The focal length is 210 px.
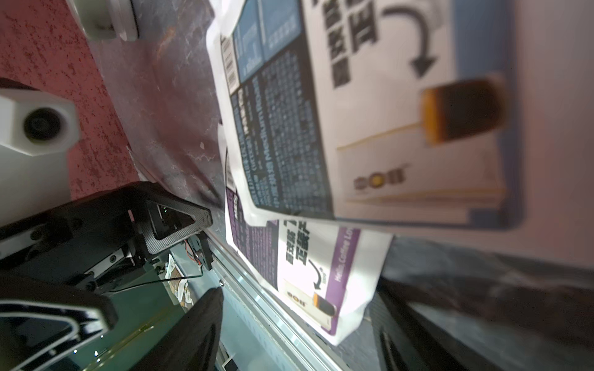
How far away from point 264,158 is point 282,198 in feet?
0.060

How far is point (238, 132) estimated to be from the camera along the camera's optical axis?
0.103 meters

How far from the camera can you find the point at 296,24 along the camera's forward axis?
2.42 inches

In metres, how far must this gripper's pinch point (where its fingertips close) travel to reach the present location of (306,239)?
0.026

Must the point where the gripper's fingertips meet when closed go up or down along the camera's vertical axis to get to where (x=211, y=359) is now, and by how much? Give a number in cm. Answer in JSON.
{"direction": "down", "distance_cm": 1.7}

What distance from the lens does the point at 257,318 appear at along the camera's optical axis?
25.3cm

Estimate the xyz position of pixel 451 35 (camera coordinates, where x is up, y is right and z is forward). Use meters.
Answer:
(0.026, 0.030, 0.039)

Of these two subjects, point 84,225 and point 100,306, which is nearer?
point 100,306

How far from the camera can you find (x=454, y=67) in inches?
1.60

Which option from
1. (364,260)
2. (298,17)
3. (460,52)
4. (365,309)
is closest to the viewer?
(460,52)

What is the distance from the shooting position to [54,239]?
14.6 cm

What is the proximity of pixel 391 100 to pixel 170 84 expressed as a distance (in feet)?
0.625

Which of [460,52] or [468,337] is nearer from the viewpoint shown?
[460,52]

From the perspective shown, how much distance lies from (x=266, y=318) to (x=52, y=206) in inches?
8.23

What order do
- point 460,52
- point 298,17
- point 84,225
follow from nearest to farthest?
point 460,52 → point 298,17 → point 84,225

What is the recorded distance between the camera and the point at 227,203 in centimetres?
14.9

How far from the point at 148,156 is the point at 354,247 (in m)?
0.413

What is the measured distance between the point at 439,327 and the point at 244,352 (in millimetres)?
465

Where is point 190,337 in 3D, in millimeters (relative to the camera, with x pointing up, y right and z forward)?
(-48, -34, 69)

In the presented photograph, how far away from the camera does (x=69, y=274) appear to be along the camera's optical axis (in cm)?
15.0

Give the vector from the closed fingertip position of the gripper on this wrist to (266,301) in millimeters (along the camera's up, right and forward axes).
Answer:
(-64, -28, 117)

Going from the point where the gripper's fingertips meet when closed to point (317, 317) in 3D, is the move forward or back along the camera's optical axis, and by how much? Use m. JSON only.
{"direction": "forward", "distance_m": 0.020}

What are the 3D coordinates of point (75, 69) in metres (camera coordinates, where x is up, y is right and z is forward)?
(0.215, -0.448, 0.426)

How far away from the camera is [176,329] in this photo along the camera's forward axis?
6.9 cm

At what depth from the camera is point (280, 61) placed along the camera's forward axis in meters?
0.070

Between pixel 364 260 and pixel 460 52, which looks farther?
pixel 364 260
